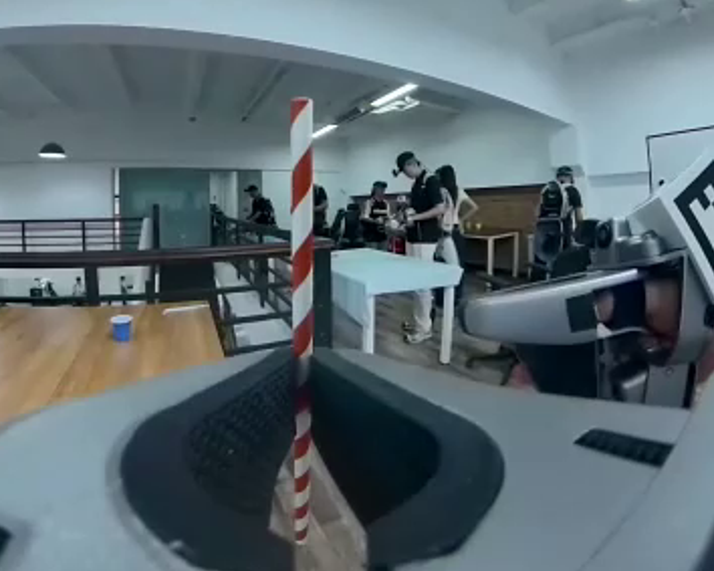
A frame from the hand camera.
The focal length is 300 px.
I'm trying to figure out if the surface at x=487, y=190 or the surface at x=579, y=152 is closer to the camera. Which? Answer in JSON. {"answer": "surface at x=579, y=152"}
I'm trying to figure out if the surface at x=438, y=13 or the surface at x=472, y=130 is closer to the camera. Which? Answer in JSON. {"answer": "surface at x=438, y=13"}
I'm trying to figure out if the surface at x=432, y=47 or the surface at x=507, y=160 is closer to the camera. Which? Answer in JSON. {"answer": "surface at x=432, y=47"}
At what distance from the camera does the surface at x=57, y=95 appear in metres? Answer in JSON. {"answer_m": 3.29}
How far would I have to move to get from the surface at x=57, y=95 to the surface at x=438, y=13 in a straight line in metres? Answer in JSON. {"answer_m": 6.75}
